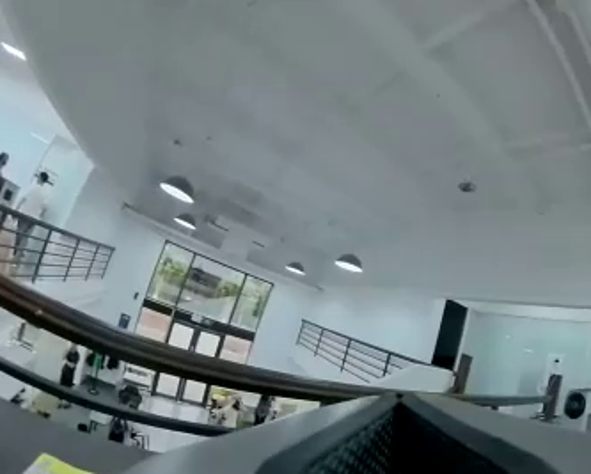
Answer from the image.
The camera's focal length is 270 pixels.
For the spot at column 583, row 272 versus the spot at column 441, row 212, the deeper object is the spot at column 441, row 212.
The photo places the spot at column 206, row 313 at a depth of 8.01 metres.
As for the spot at column 393, row 382 and the spot at column 318, row 258, the farther away is the spot at column 318, row 258.
By my estimate, the spot at column 187, row 233 is 7.55 metres from the camera.
The distance between the lens and the spot at column 306, row 258 is 8.02 metres.
From the spot at column 441, row 212 to the spot at column 393, row 382 it is 3.16 metres.
